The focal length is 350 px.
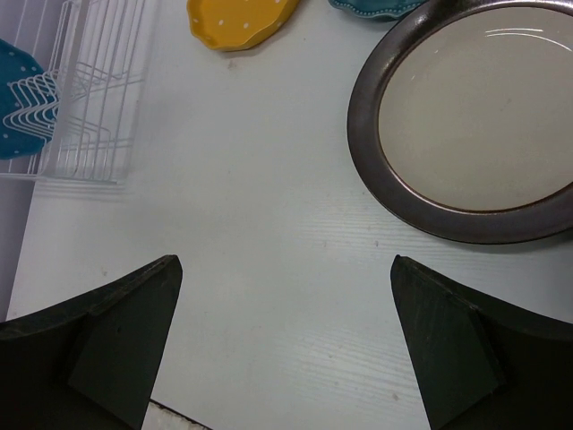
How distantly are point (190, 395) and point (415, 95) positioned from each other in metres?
0.405

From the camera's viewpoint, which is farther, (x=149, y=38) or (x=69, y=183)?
(x=69, y=183)

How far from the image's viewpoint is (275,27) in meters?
0.421

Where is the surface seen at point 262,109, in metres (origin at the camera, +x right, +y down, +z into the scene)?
(-0.025, -0.125, 0.424)

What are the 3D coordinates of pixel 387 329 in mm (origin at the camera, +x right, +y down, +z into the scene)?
(91, 101, 308)

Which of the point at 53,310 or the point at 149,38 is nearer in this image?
the point at 53,310

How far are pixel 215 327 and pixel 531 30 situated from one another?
0.414m

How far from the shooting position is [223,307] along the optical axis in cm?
40.4

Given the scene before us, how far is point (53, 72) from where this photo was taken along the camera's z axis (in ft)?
2.364

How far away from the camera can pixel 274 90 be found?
419 mm

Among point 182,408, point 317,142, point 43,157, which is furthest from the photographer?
point 43,157

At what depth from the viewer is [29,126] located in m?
0.626

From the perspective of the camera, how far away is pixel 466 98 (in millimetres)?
304

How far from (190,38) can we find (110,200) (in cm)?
27.6

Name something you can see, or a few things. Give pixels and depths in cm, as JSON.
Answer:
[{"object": "dark-rimmed plate", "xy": [466, 107], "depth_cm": 30.3}]

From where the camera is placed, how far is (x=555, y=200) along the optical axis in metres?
0.244

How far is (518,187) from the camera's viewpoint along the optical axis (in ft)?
0.887

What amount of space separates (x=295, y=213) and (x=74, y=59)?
588mm
